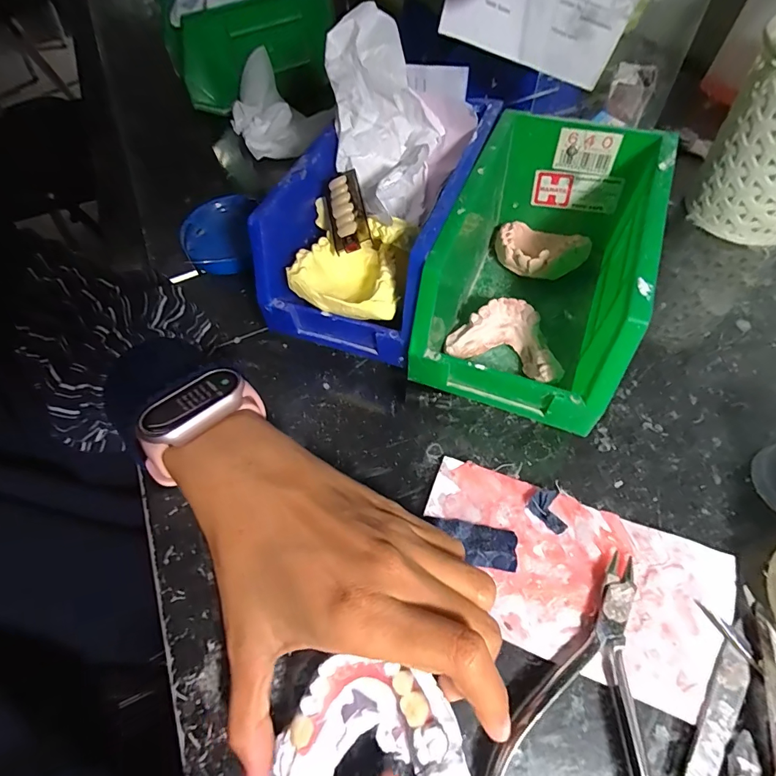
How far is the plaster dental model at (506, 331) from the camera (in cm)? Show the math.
Edge pixels: (445, 339), (563, 374)
Actual size: about 7.6 cm
Apparent size = sqrt((563 - 445)^2 + (374 - 339)^2) = 123 px
Focal length: about 420 px
Depth = focal length * actual size / apparent size = 420 * 7.6 / 123 = 26.0 cm
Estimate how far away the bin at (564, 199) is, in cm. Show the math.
Edge pixels: (593, 123), (499, 408)
Actual size: about 18.0 cm
Apparent size = sqrt((593 - 499)^2 + (408 - 123)^2) = 300 px
Depth = focal length * actual size / apparent size = 420 * 18.0 / 300 = 25.2 cm
